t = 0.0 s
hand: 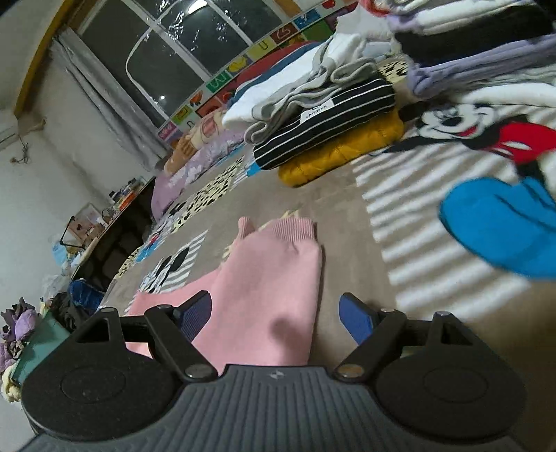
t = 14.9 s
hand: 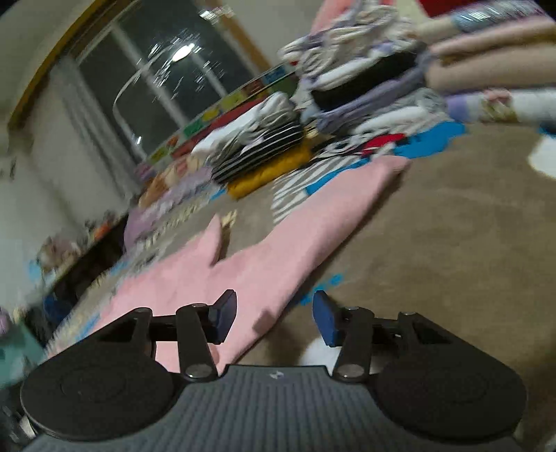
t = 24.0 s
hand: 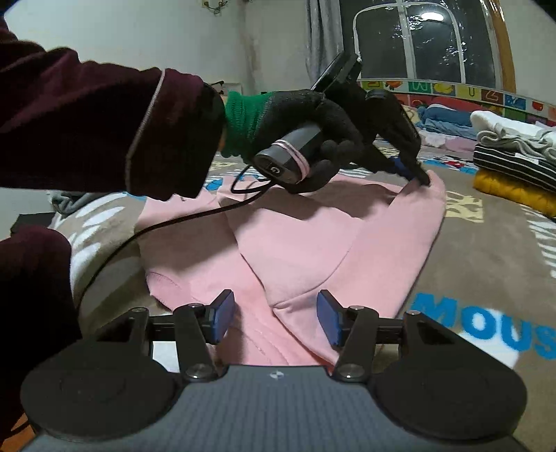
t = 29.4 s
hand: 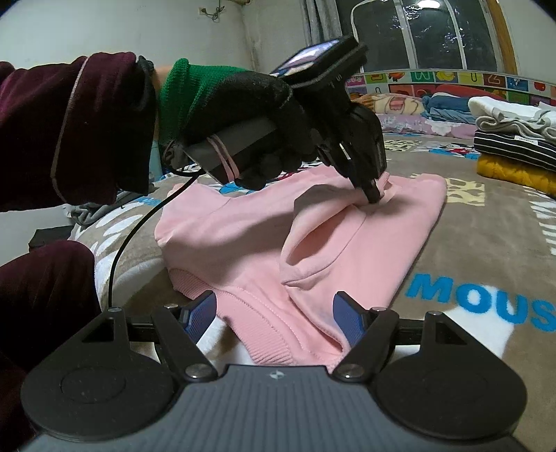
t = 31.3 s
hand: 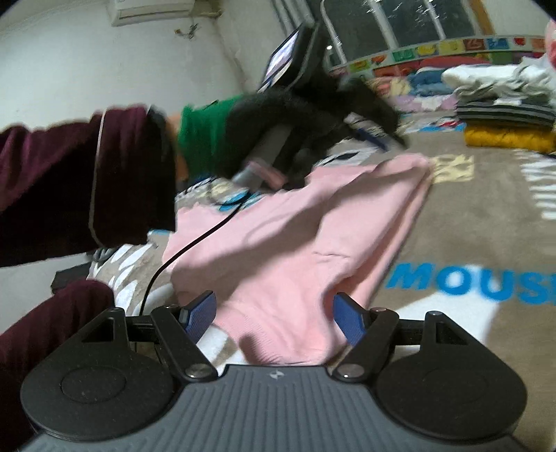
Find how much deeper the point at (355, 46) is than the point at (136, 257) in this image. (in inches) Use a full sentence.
The difference in camera distance, the point at (355, 46) minus the point at (136, 257), is 38.9 inches.
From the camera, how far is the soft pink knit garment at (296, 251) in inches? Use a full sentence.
The soft pink knit garment at (296, 251) appears at a camera distance of 9.8 inches.
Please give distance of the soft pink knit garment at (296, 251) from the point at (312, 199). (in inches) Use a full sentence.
Taking depth into account, the soft pink knit garment at (296, 251) and the point at (312, 199) are 4.7 inches apart.
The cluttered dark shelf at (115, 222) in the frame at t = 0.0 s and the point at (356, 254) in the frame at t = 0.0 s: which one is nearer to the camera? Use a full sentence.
In the comparison between the cluttered dark shelf at (115, 222) in the frame at t = 0.0 s and the point at (356, 254) in the frame at t = 0.0 s, the closer to the camera is the point at (356, 254) in the frame at t = 0.0 s.
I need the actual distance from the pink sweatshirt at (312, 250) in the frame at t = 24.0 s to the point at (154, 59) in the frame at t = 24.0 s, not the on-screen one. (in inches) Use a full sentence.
The point at (154, 59) in the frame at t = 24.0 s lies at a distance from the pink sweatshirt at (312, 250) in the frame at t = 24.0 s of about 80.6 inches.
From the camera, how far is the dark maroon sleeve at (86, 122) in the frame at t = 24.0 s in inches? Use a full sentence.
The camera sees the dark maroon sleeve at (86, 122) in the frame at t = 24.0 s at a depth of 5.0 inches.
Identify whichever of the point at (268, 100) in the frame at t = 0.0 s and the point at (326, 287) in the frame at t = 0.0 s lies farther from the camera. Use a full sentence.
Of the point at (268, 100) in the frame at t = 0.0 s and the point at (326, 287) in the frame at t = 0.0 s, the more distant from the viewpoint is the point at (268, 100) in the frame at t = 0.0 s.
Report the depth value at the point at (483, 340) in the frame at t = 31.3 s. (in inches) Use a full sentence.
The photo places the point at (483, 340) in the frame at t = 31.3 s at a depth of 3.7 inches.
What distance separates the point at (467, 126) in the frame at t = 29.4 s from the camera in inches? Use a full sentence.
The point at (467, 126) in the frame at t = 29.4 s lies at roughly 34.4 inches from the camera.
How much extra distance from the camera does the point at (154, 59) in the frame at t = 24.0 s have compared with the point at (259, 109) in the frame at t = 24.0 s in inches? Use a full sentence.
Seen from the camera, the point at (154, 59) in the frame at t = 24.0 s lies further off than the point at (259, 109) in the frame at t = 24.0 s by about 49.2 inches.
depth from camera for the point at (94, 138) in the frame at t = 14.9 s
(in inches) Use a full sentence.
The depth of the point at (94, 138) in the frame at t = 14.9 s is 61.2 inches.
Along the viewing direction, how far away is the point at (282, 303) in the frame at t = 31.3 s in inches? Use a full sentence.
The distance between the lens and the point at (282, 303) in the frame at t = 31.3 s is 7.5 inches.
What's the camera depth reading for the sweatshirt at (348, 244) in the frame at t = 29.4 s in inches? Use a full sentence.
From the lens, the sweatshirt at (348, 244) in the frame at t = 29.4 s is about 8.3 inches away.
